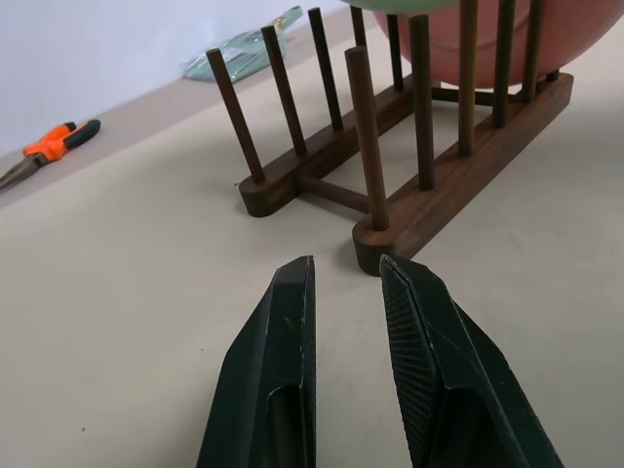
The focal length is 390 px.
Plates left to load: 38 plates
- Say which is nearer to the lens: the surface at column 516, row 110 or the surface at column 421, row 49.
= surface at column 421, row 49
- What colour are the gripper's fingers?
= The gripper's fingers are black.
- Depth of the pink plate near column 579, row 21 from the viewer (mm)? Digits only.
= 211
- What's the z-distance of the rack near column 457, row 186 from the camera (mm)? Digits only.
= 196
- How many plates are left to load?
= There are 38 plates left to load.
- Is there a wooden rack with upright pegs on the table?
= Yes, there is.
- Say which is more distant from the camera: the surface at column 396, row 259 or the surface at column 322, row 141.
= surface at column 322, row 141
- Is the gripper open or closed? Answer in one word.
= Open
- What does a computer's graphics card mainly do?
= A graphics card mainly produces the images shown on the screen.
